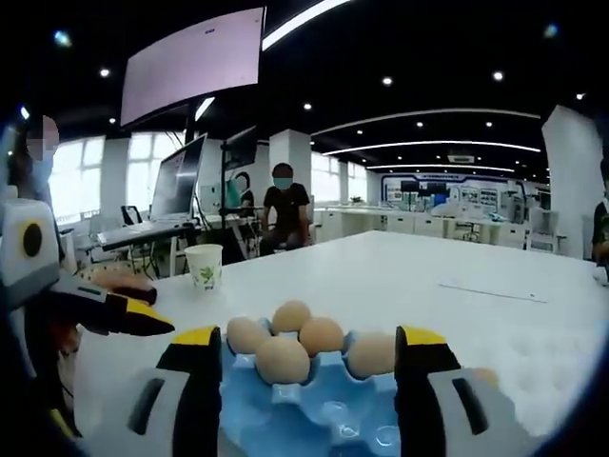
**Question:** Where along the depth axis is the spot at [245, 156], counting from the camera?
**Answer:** 1.536 meters

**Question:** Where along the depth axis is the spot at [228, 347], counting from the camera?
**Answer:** 0.152 meters

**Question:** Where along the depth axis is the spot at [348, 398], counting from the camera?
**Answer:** 0.104 meters

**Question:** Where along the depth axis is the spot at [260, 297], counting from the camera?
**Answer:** 0.326 meters

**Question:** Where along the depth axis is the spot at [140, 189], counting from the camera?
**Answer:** 2.963 meters

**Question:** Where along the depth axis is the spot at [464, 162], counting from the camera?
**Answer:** 4.338 meters

